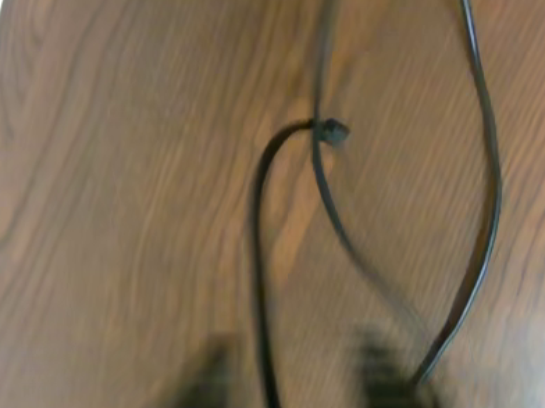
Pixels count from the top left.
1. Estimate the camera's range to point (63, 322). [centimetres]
38.8 cm
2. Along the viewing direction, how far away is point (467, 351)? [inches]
10.4 in
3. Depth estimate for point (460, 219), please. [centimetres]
26.4 cm
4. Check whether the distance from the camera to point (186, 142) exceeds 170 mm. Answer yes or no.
yes
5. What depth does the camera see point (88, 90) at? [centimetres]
37.4 cm
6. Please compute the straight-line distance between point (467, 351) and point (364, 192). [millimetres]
114 mm
